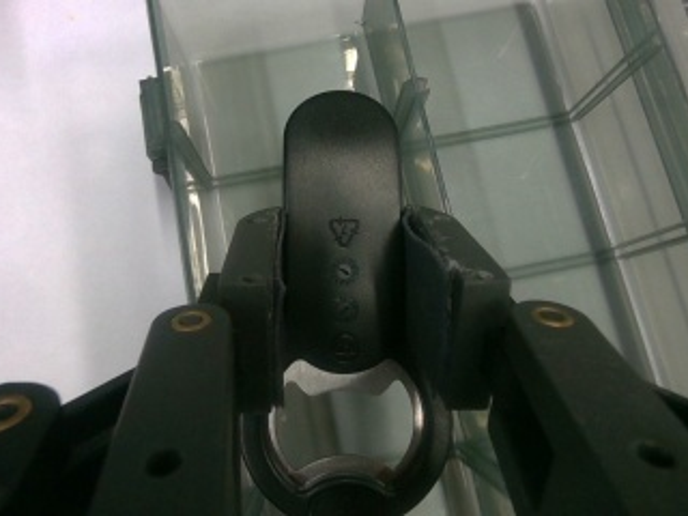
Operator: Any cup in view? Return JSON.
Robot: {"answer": false}
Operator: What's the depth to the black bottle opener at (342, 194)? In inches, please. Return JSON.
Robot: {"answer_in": 3.7}
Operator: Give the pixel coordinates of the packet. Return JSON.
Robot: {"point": null}
